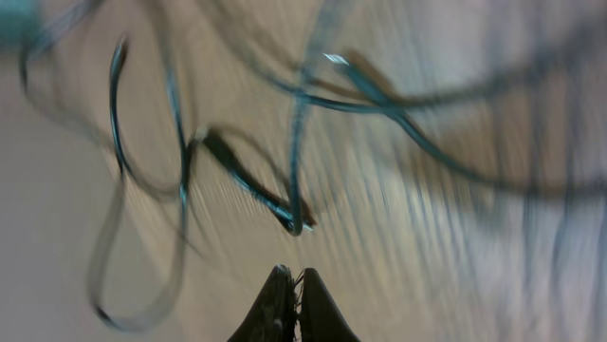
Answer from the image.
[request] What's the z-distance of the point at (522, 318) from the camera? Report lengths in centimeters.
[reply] Its depth is about 14.0 centimeters.
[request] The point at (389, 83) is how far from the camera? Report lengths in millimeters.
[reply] The depth is 139 millimeters.
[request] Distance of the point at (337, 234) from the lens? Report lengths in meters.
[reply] 0.188 meters.
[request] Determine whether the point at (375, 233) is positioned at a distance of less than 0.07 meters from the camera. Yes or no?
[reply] no
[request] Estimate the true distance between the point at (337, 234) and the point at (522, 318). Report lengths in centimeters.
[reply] Straight line: 9.7 centimeters.
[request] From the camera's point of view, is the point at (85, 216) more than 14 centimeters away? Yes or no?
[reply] yes
